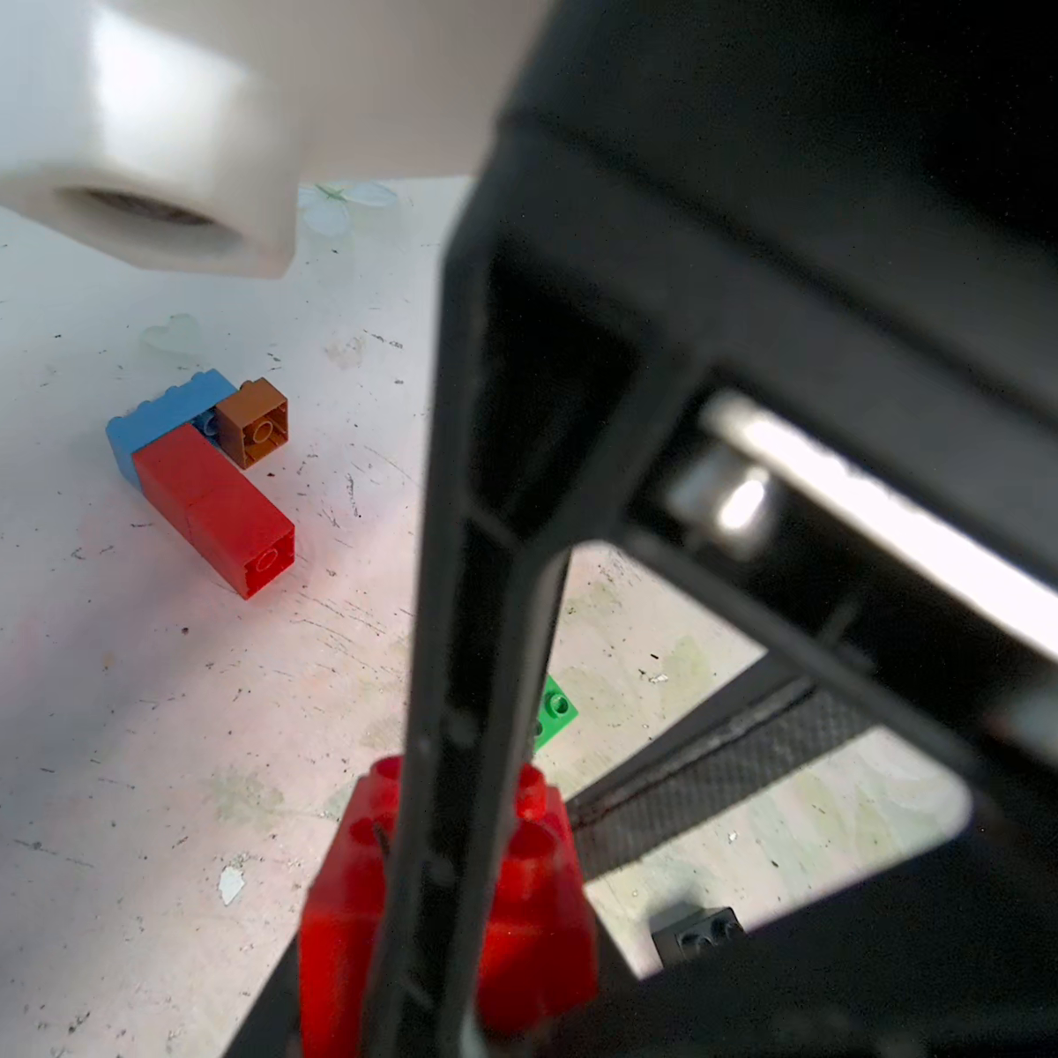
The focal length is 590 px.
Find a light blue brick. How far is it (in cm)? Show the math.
Pixel: (189, 402)
Edge pixels: (115, 459), (230, 384)
Span in pixels = sqrt((230 - 115)^2 + (459 - 384)^2) = 137 px
Real span ≈ 6.4 cm
Distance = focal length * real span / span in pixels = 590 * 6.4 / 137 = 27.6 cm
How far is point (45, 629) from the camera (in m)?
0.260
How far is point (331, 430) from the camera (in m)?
0.343
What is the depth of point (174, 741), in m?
0.251
